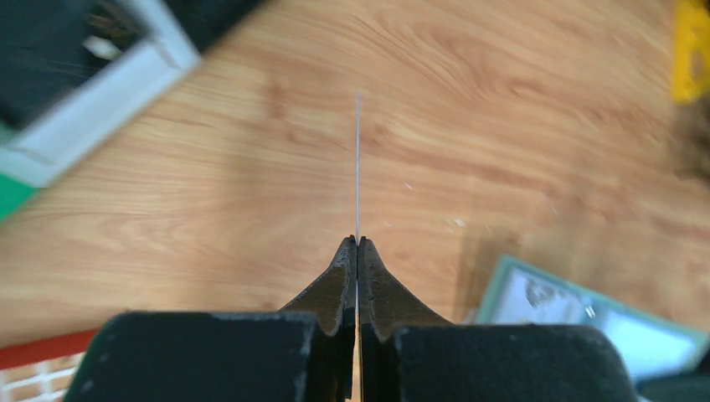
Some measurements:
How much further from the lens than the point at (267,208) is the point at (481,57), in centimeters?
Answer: 6.3 cm
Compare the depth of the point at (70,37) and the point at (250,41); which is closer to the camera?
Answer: the point at (70,37)
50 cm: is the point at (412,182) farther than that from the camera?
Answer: nope
